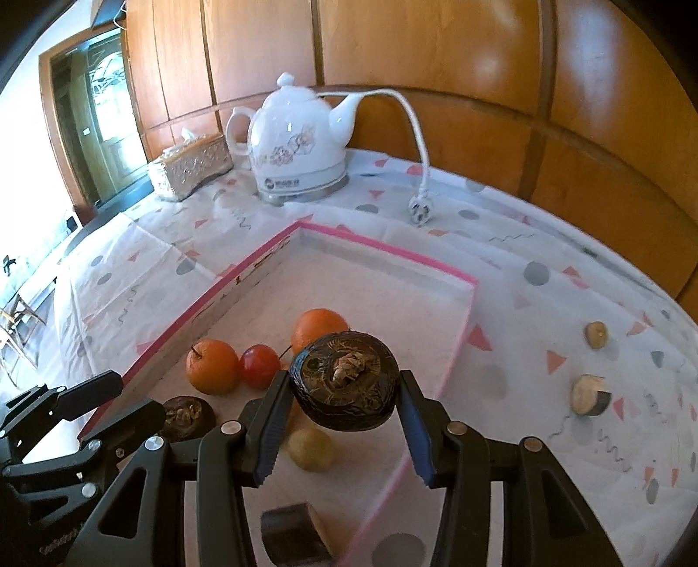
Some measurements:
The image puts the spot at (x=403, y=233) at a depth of 10.5 inches.
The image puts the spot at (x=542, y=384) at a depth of 6.5 inches.
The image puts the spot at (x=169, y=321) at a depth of 8.8 inches.
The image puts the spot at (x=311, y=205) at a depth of 12.7 inches.
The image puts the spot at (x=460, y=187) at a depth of 13.3 inches.
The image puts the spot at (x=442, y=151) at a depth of 13.9 inches.
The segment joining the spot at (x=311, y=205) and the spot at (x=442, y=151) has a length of 9.0 inches.
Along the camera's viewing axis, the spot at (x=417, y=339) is 7.7 inches out.
